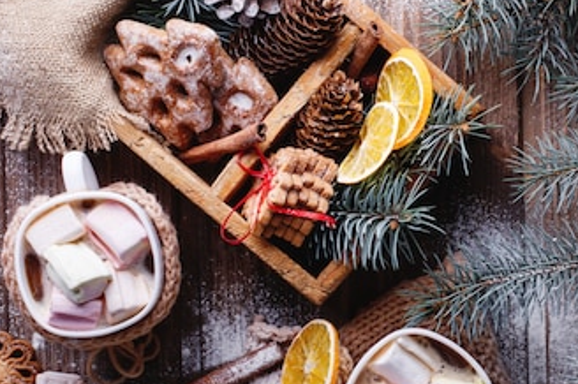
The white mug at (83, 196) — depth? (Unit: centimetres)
89.2

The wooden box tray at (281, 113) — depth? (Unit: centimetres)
90.0

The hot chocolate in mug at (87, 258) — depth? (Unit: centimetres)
88.1

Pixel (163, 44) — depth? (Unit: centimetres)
89.4

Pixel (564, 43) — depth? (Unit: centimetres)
90.2

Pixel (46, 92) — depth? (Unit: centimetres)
91.6

